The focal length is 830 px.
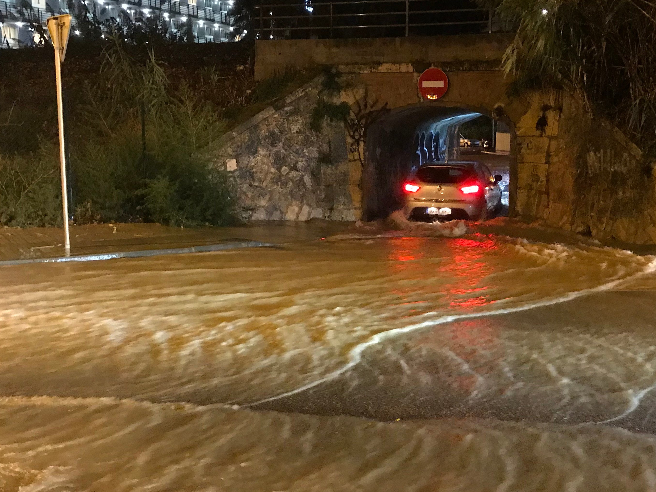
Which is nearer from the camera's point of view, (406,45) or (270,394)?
(270,394)

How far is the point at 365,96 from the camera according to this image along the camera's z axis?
62.5 ft

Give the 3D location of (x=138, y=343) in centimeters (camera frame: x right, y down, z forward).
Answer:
(-168, 87, 745)

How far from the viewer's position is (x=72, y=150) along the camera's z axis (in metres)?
17.4

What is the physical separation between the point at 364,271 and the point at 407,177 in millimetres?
13025

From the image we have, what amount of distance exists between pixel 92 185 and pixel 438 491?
501 inches

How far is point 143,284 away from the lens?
1025cm

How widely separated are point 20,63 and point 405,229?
13062mm

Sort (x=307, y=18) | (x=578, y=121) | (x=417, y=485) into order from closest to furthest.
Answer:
(x=417, y=485), (x=578, y=121), (x=307, y=18)

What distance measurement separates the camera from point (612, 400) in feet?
19.1

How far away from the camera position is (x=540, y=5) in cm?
1408

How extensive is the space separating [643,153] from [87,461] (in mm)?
11611

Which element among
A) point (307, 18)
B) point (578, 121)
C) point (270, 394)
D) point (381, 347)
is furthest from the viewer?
point (307, 18)

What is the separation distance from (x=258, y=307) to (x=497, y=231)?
8233mm

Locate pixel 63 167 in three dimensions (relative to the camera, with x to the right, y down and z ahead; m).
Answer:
(-3.89, -1.16, 12.46)

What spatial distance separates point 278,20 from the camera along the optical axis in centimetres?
2326

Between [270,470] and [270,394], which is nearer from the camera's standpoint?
[270,470]

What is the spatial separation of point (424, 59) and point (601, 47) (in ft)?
15.2

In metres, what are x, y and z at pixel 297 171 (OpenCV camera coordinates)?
(-0.68, -1.70, 19.03)

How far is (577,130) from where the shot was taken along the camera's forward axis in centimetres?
1578

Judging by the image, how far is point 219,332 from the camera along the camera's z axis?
7858mm

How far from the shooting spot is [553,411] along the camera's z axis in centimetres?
561
